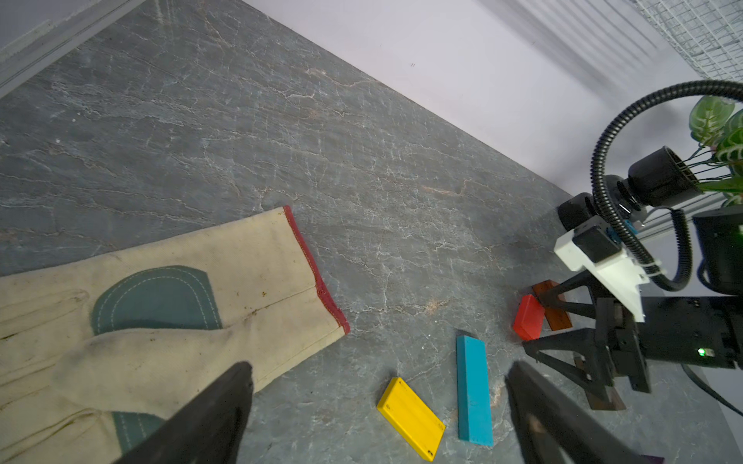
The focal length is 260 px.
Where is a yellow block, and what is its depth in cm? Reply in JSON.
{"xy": [401, 406], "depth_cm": 22.6}
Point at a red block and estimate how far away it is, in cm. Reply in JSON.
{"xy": [530, 316], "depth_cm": 33.4}
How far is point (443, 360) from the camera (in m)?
0.279
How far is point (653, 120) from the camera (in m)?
0.514
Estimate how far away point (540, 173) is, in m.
0.608
